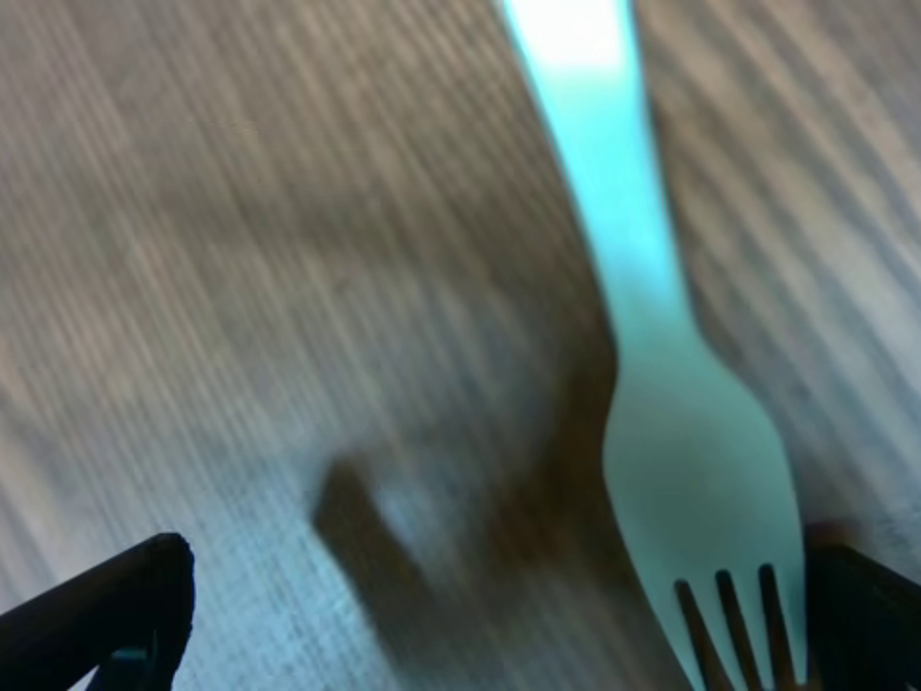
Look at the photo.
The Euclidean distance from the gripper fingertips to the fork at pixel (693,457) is 4 cm.
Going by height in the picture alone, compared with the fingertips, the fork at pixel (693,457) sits higher.
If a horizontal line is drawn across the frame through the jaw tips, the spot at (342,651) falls below it.
